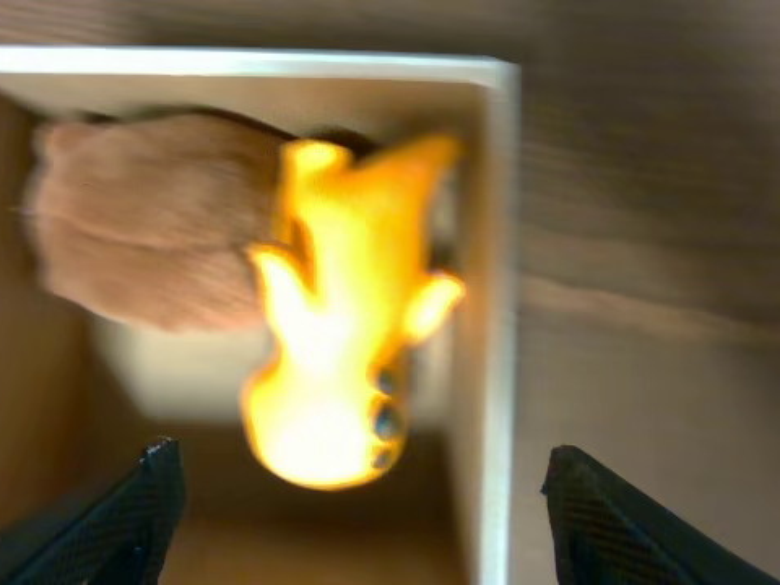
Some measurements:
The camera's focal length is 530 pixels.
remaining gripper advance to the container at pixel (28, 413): 12.2cm
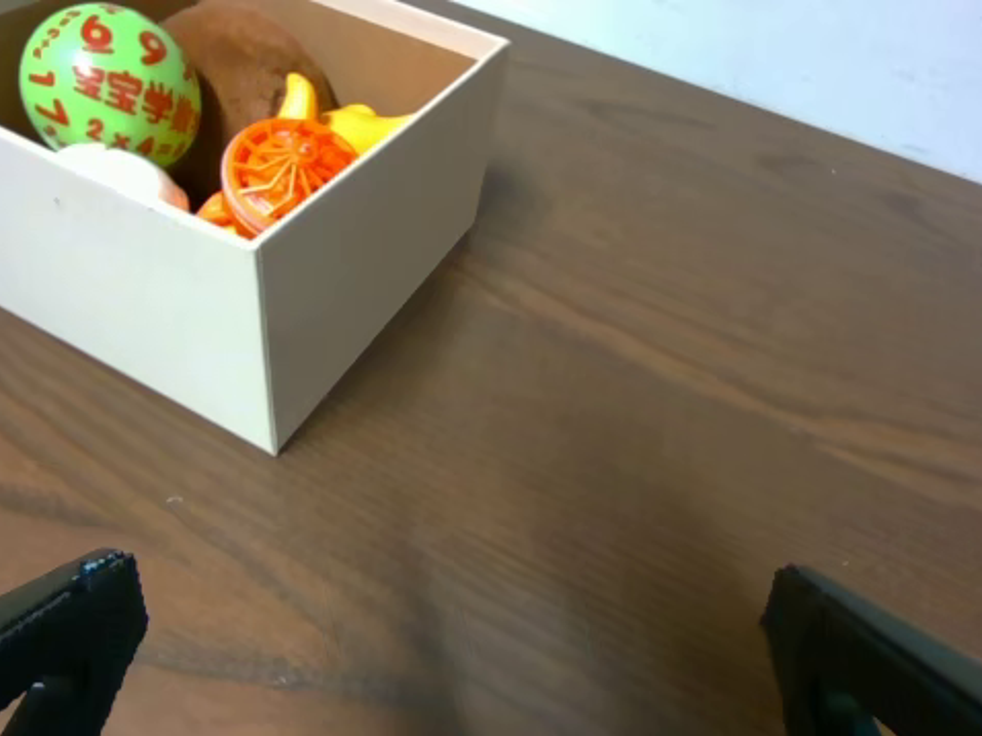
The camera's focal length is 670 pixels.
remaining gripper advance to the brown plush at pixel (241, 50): 25.6cm
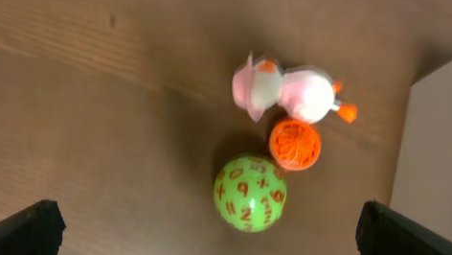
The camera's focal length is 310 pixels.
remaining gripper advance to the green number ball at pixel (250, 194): 12.7cm
